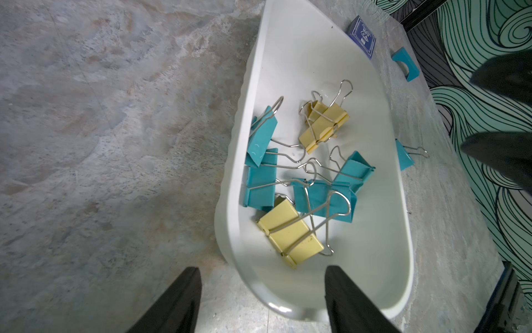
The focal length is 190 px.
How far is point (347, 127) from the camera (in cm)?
23.7
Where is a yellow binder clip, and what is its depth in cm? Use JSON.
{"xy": [324, 118], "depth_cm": 20.3}
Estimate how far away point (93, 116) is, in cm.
12.3
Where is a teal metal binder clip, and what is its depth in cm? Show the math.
Position in the image: (263, 124)
Opposite edges: (248, 165), (270, 106)
Size in the image = sqrt((270 - 248)^2 + (165 - 106)^2) = 63 px
Actual size: about 5.8 cm
Distance from the camera = focal length * actual size / size in the image = 190 * 5.8 / 63 = 17.5 cm
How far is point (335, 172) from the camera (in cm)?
22.0
